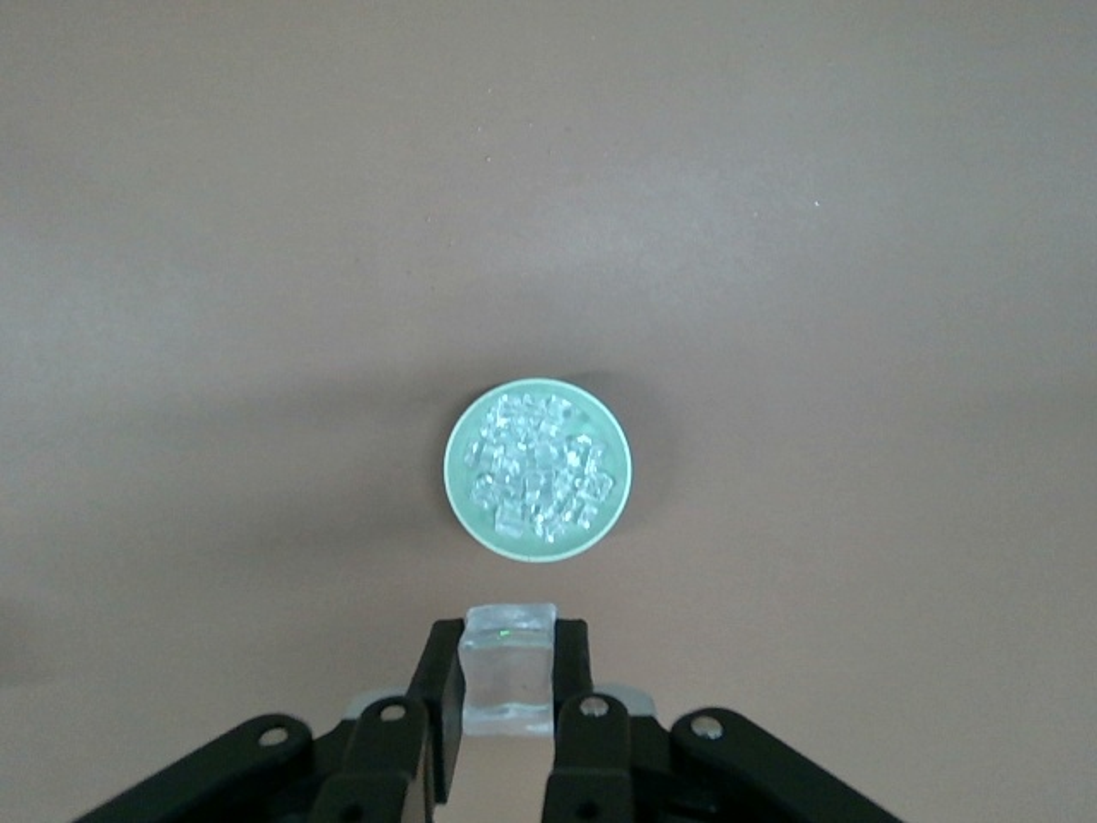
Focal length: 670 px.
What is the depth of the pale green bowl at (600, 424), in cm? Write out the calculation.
Physical span ≈ 13.6 cm
Opposite edges: (444, 470), (631, 470)
Span in pixels = 631 - 444 = 187 px
Distance from the camera = focal length × physical span / span in pixels = 670 × 13.6 / 187 = 48.7 cm
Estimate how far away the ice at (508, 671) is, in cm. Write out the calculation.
Physical span ≈ 2.8 cm
Opposite edges: (508, 604), (508, 734)
Span in pixels = 734 - 604 = 130 px
Distance from the camera = focal length × physical span / span in pixels = 670 × 2.8 / 130 = 14.4 cm
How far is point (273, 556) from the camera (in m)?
0.539
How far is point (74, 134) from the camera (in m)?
0.485
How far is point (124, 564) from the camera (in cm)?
54.1
